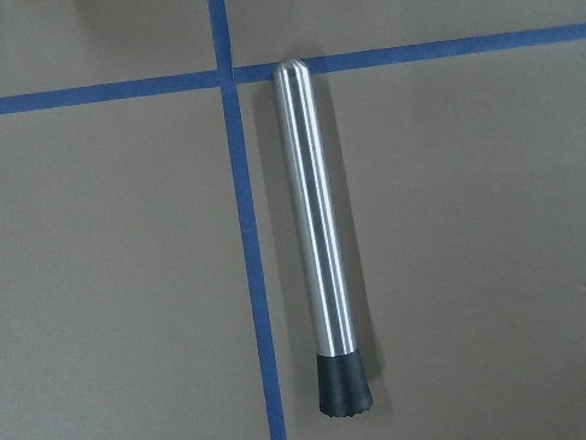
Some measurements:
Prompt: What distance is the steel muddler at (318, 251) from the camera at? Tell me briefly.
Response: The depth is 13.1 inches.

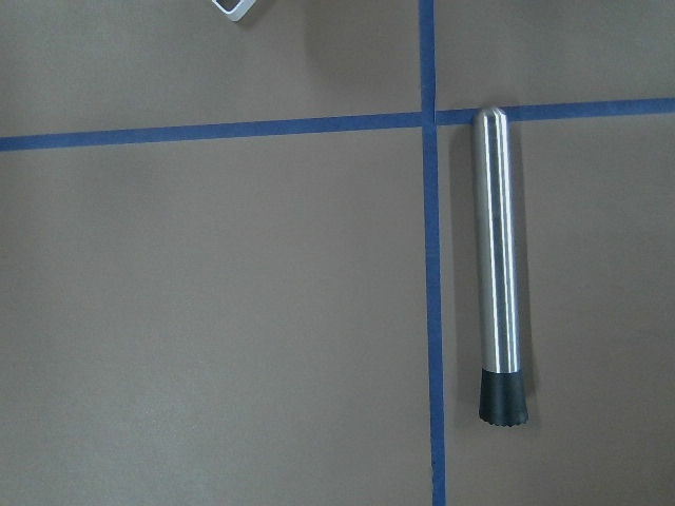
Prompt: What distance is the muddler at (496, 263) from the camera at? Tell me briefly.
Response: The depth is 12.9 inches.

